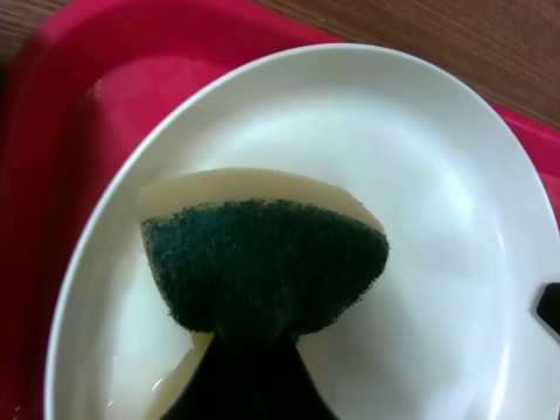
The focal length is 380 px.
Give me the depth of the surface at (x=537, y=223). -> 16.3 centimetres
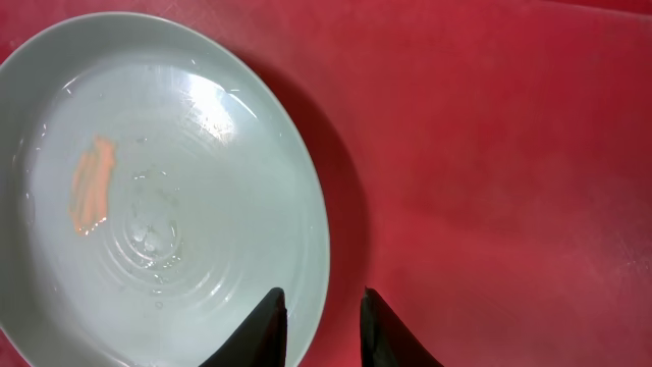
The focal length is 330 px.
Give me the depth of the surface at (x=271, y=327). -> 7.1 centimetres
